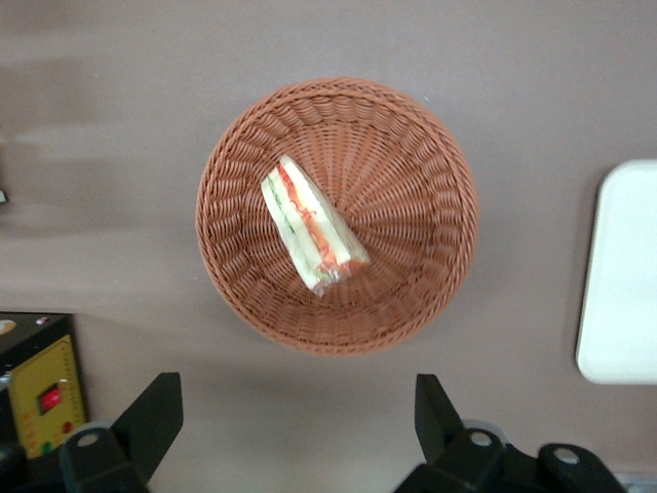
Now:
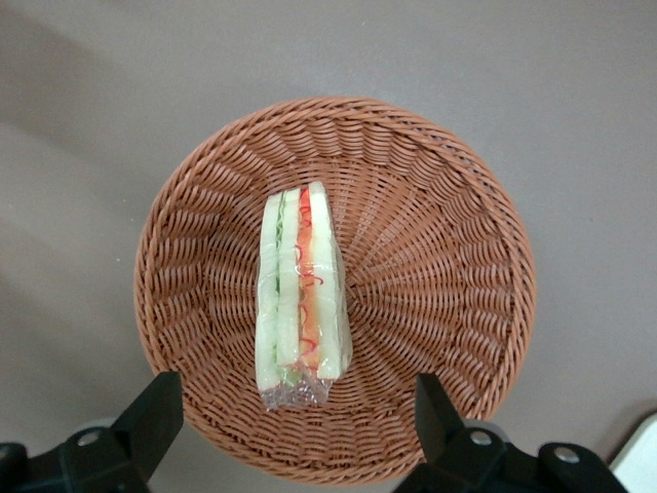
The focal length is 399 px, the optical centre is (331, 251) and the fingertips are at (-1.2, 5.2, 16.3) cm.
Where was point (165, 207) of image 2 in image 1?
[204, 225]
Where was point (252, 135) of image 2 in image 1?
[227, 151]
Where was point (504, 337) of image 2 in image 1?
[460, 224]
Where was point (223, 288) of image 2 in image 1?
[267, 257]
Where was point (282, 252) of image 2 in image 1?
[285, 209]
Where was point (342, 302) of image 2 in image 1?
[337, 219]
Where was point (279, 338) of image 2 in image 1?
[306, 255]
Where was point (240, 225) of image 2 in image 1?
[255, 212]
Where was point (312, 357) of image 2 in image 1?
[330, 255]
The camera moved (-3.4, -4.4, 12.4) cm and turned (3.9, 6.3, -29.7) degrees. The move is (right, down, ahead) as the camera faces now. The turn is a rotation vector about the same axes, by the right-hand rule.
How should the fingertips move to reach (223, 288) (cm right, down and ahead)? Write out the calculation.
In image 1: (267, 257)
Lens distortion: small
Without the rotation = (267, 257) rotated by (-3.9, -6.3, 29.7) degrees = (222, 239)
Disparity in y = 239 - 288 = -49 px
Pixels from centre = 239 - 251 = -12 px
Depth = (focal length * move down - pixels from centre * move ahead) / disparity = (399 * (-4.4) - (-12) * 12.4) / (-49) = (-1755.6 - (-148.8)) / (-49) = -1606.8 / (-49) = 32.8 cm
Right of the camera = (x - centre x) * depth / focal length = (223 - 331) * 32.8 / 399 = -8.9 cm
Down from the camera = (y - centre y) * depth / focal length = (288 - 251) * 32.8 / 399 = 3.0 cm
From the fingertips = (right, down, depth) - fingertips = (-8.9, 3.0, 32.8) - (-1.2, 5.2, 16.3) = (-7.7, -2.2, 16.5) cm
Would closing now pinch that exact spot? no
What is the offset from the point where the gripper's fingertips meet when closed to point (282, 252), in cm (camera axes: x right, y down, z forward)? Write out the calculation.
In image 1: (285, 209)
Lens distortion: small
Without the rotation = (285, 209) rotated by (-3.9, -6.3, 29.7) degrees = (263, 206)
Disparity in y = 206 - 252 = -46 px
Pixels from centre = 206 - 251 = -45 px
Depth = (focal length * move down - pixels from centre * move ahead) / disparity = (399 * (-4.4) - (-45) * 12.4) / (-46) = (-1755.6 - (-558)) / (-46) = -1197.6 / (-46) = 26.0 cm
Right of the camera = (x - centre x) * depth / focal length = (282 - 331) * 26.0 / 399 = -3.2 cm
Down from the camera = (y - centre y) * depth / focal length = (252 - 251) * 26.0 / 399 = 0.1 cm
From the fingertips = (right, down, depth) - fingertips = (-3.2, 0.1, 26.0) - (-1.2, 5.2, 16.3) = (-2.0, -5.1, 9.7) cm
Would closing now pinch that exact spot? no
